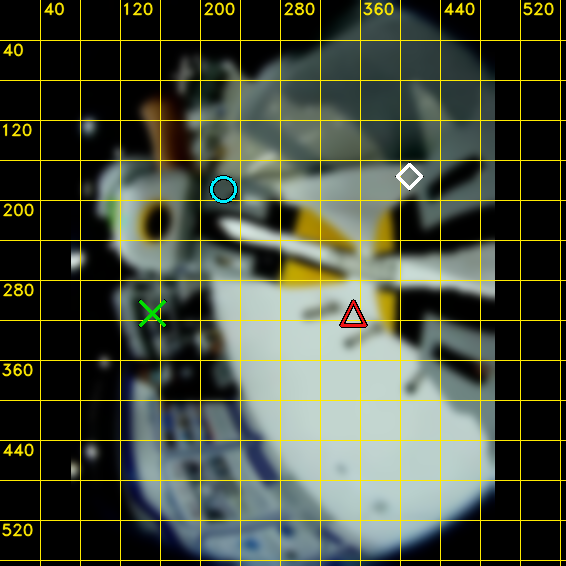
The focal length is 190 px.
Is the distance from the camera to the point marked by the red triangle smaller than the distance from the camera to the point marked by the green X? Yes.
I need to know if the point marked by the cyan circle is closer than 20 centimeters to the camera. Yes.
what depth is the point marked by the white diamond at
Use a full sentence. In this image, the depth of the point marked by the white diamond is roughly 15.2 centimeters.
